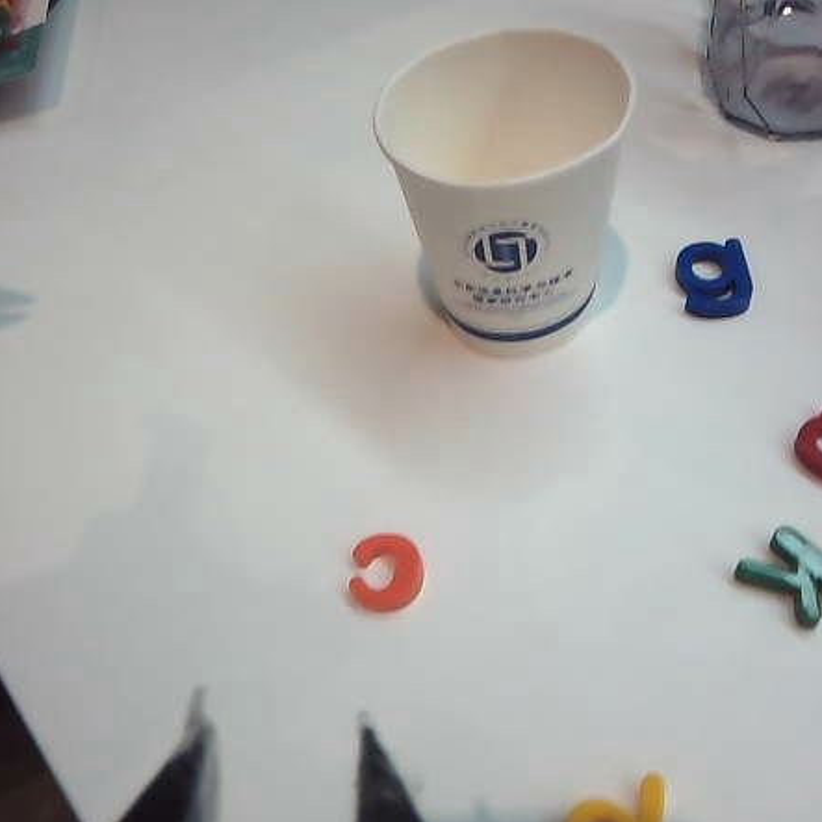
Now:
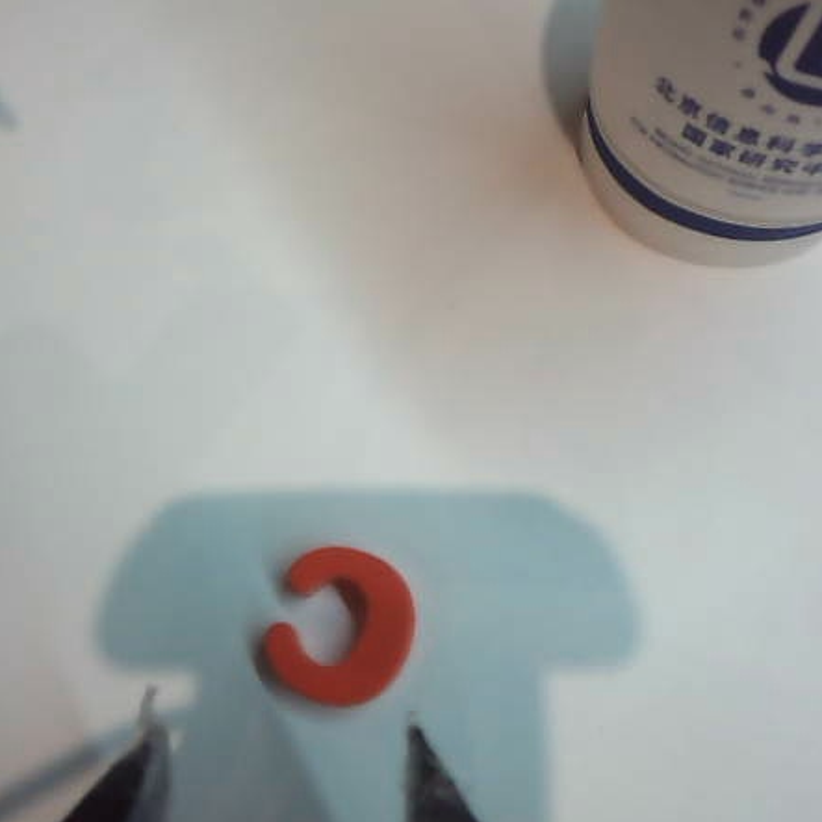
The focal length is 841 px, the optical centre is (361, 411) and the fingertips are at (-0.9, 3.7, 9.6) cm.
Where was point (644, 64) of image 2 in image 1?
[446, 275]
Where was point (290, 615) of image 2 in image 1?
[359, 572]
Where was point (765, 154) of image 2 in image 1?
[509, 297]
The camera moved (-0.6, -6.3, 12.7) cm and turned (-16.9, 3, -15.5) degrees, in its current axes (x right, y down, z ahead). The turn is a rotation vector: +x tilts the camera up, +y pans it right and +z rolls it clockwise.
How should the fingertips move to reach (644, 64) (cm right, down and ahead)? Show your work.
Match in image 1: (446, 275)
Lens distortion: small
Corrected for the turn = (446, 275) rotated by (16.9, -3, 15.5) degrees = (479, 30)
Parallax in x = 479 − 644 = -165 px
Pixels from centre = 479 − 361 = 118 px
Depth = (focal length × move right − pixels from centre × move ahead) ÷ parallax = (841 × (-0.6) − 118 × 12.7) ÷ (-165) = (-504.6 − 1498.6) ÷ (-165) = -2003.2 ÷ (-165) = 12.1 cm
Right of the camera = (x − centre x) × depth ÷ focal length = (644 − 361) × 12.1 ÷ 841 = 4.1 cm
Down from the camera = (y − centre y) × depth ÷ focal length = (64 − 411) × 12.1 ÷ 841 = -5.0 cm
From the fingertips = (right, down, depth) − fingertips = (4.1, -5.0, 12.1) − (-0.9, 3.7, 9.6) = (5.0, -8.7, 2.5) cm
Is that point where the fingertips would close? no
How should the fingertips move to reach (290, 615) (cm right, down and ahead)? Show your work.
Match in image 1: (359, 572)
Lens distortion: small
Corrected for the turn = (359, 572) rotated by (16.9, -3, 15.5) degrees = (306, 312)
Parallax in y = 312 − 615 = -303 px
Pixels from centre = 312 − 411 = -99 px
Depth = (focal length × move down − pixels from centre × move ahead) ÷ parallax = (841 × (-6.3) − (-99) × 12.7) ÷ (-303) = (-5298.3 − (-1257.3)) ÷ (-303) = -4041 ÷ (-303) = 13.3 cm
Right of the camera = (x − centre x) × depth ÷ focal length = (290 − 361) × 13.3 ÷ 841 = -1.1 cm
Down from the camera = (y − centre y) × depth ÷ focal length = (615 − 411) × 13.3 ÷ 841 = 3.2 cm
From the fingertips = (right, down, depth) − fingertips = (-1.1, 3.2, 13.3) − (-0.9, 3.7, 9.6) = (-0.2, -0.5, 3.7) cm
Is that point where the fingertips would close? no
